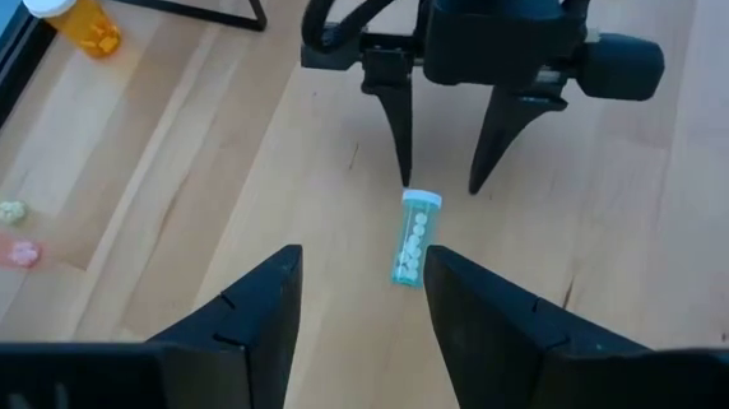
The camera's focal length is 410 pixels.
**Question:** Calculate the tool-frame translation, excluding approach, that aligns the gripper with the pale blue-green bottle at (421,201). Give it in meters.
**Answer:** Right by 0.055 meters, down by 0.042 meters.

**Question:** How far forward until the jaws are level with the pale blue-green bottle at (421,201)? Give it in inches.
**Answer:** About 6.6 inches.

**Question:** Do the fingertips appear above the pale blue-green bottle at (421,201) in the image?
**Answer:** No.

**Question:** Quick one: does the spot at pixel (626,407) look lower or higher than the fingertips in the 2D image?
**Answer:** Lower.

